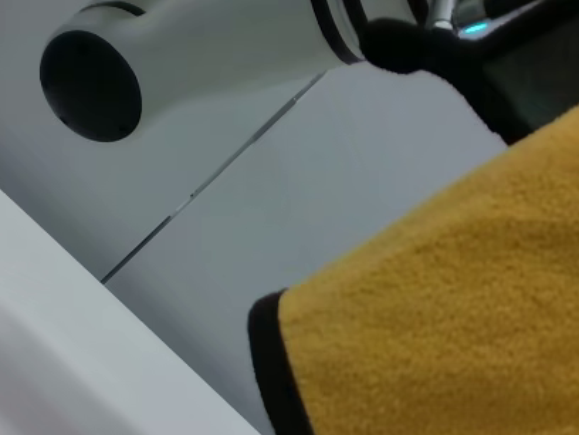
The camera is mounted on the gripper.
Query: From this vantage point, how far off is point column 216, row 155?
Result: Maybe 71 centimeters.
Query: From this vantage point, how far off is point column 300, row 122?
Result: Maybe 70 centimeters.
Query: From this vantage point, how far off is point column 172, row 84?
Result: Maybe 39 centimeters.
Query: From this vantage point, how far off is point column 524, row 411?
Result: Maybe 14 centimeters.
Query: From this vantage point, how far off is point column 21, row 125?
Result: Maybe 69 centimeters.
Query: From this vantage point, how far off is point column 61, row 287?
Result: Maybe 63 centimeters.
